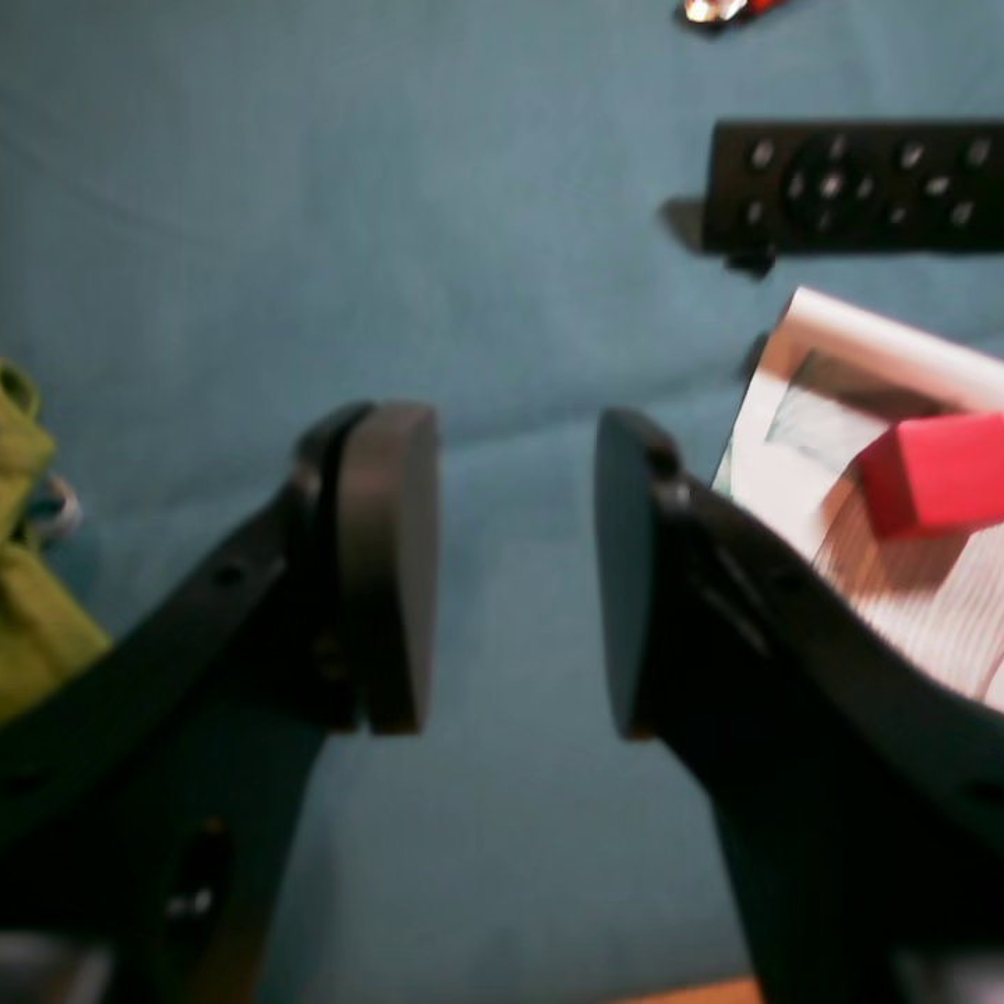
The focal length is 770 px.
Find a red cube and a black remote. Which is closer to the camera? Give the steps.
Red cube: pixel (944, 478), depth ≈ 20.9 cm
Black remote: pixel (826, 186), depth ≈ 24.3 cm
Depths: 20.9 < 24.3
Closer to the camera: red cube
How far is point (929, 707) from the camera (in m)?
0.06
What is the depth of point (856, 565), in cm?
23.3
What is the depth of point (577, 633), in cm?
23.1
